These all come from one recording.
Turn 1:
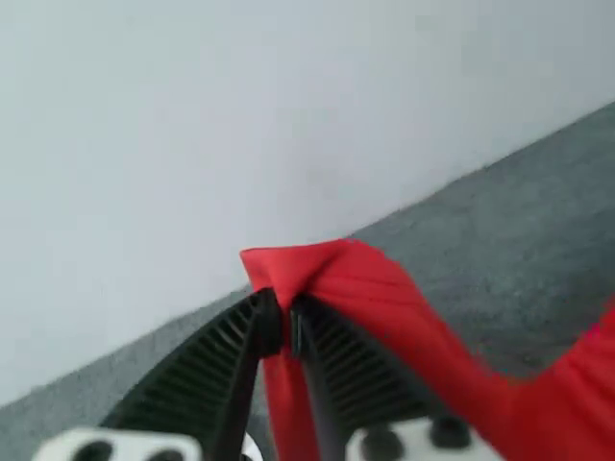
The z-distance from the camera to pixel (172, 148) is forty-six centimetres.
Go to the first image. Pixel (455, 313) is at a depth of forty-two centimetres.
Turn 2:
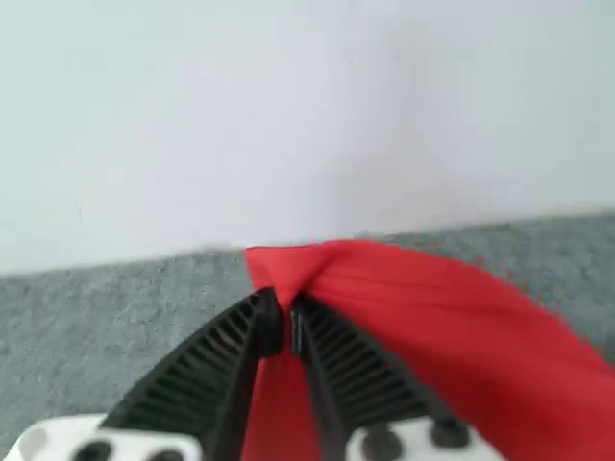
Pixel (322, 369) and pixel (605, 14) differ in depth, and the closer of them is pixel (322, 369).
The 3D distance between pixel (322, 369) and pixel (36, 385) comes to twenty-six centimetres.
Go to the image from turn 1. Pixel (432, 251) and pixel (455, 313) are eight centimetres apart.
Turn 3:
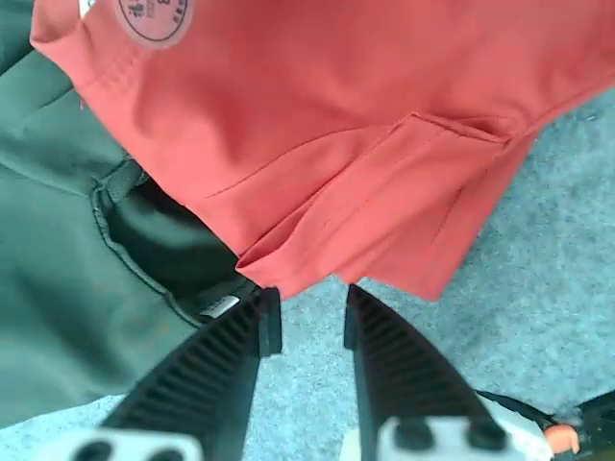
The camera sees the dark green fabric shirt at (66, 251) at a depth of sixteen centimetres.
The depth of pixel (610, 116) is nineteen centimetres.
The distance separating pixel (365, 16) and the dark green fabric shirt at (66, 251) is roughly fourteen centimetres.
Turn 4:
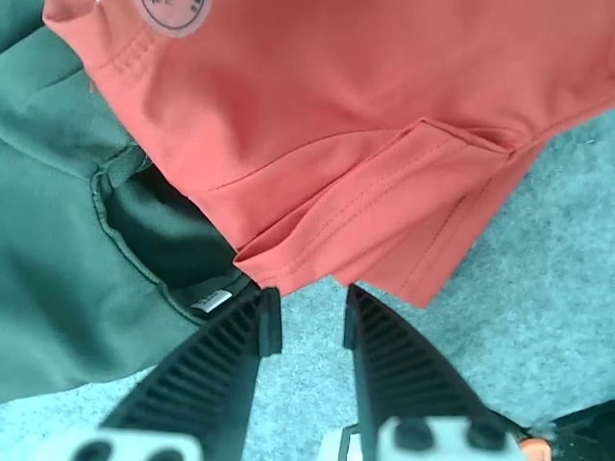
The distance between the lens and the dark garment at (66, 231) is fifteen centimetres.
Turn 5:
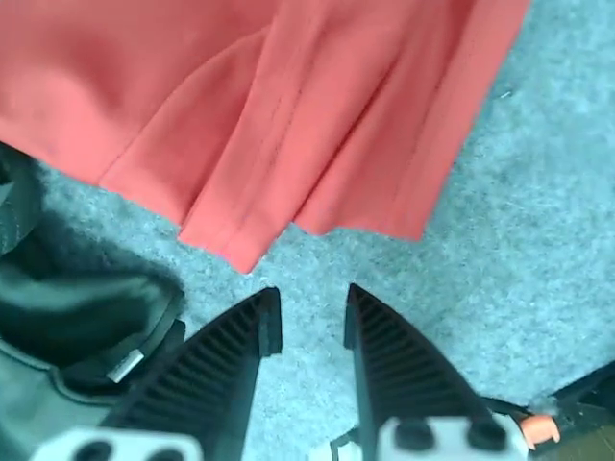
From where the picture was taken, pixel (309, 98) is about fourteen centimetres away.
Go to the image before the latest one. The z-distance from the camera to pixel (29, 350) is sixteen centimetres.
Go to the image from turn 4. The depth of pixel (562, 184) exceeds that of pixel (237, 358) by ten centimetres.
